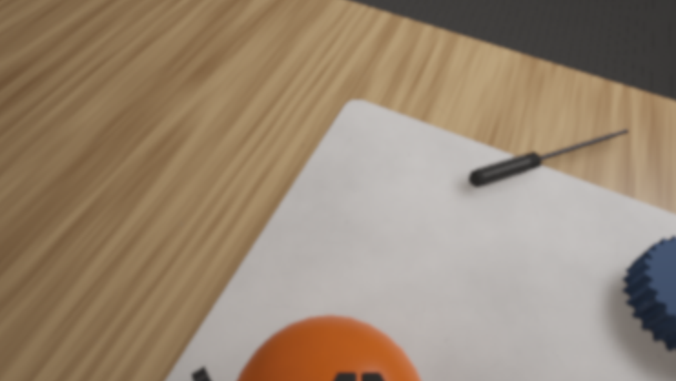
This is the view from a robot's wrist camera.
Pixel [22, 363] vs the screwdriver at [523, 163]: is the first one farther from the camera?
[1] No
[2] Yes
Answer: [1]
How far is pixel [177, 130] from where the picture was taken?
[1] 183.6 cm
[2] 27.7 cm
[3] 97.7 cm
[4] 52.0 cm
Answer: [2]
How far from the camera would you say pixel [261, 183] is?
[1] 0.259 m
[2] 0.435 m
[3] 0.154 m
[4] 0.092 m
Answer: [1]
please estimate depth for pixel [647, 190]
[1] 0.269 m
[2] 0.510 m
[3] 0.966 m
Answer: [1]
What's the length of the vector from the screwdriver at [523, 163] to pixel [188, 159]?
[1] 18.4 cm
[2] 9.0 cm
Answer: [1]
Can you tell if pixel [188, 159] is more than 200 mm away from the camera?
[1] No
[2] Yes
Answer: [2]
